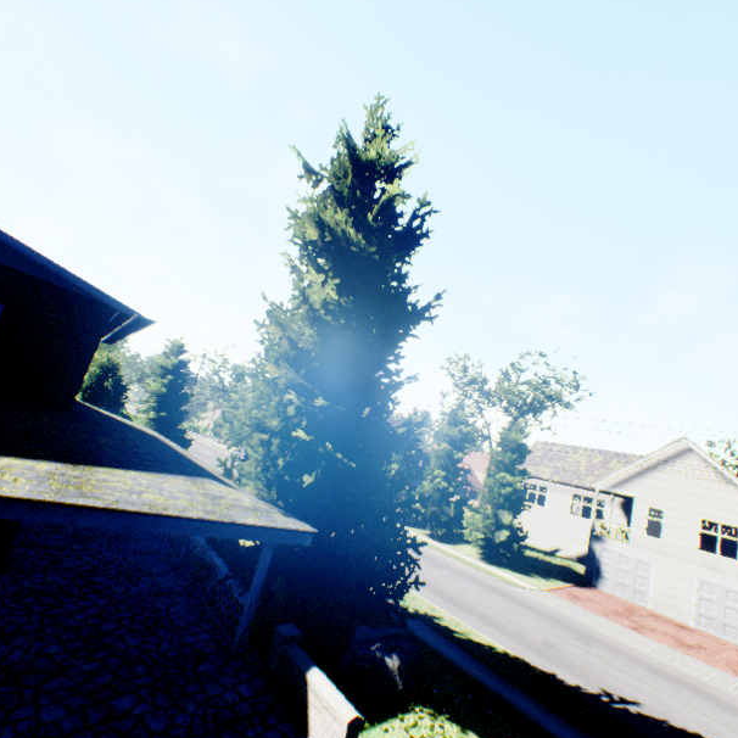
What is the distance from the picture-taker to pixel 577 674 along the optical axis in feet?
41.5

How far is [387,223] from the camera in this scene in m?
11.5

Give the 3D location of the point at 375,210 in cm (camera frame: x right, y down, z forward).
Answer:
(19, -425, 1044)

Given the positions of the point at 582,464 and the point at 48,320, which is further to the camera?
the point at 582,464

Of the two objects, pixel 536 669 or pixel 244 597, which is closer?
pixel 244 597

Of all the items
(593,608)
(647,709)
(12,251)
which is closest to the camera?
(12,251)

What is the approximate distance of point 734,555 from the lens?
92.2ft

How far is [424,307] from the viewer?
12.2 meters

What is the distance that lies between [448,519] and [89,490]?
29.8 m

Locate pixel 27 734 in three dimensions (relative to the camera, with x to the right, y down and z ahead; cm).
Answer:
(-476, 511, 548)

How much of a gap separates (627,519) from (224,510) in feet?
118

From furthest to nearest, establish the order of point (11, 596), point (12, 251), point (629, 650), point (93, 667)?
point (629, 650) > point (12, 251) > point (11, 596) > point (93, 667)

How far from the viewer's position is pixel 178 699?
22.6ft

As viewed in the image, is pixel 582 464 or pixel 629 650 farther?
pixel 582 464

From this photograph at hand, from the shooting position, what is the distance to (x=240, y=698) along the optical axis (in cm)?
732

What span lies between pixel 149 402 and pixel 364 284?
26265 millimetres

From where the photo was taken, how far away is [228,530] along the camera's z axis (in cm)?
793

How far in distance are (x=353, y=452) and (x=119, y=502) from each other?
531 centimetres

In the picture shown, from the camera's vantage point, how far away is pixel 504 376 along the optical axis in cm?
4977

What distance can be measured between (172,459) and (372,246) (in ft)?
25.5

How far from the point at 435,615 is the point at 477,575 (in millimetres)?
10326

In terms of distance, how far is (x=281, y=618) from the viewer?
10362 millimetres

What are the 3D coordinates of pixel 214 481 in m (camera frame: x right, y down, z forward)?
(-3.77, 2.76, 9.60)
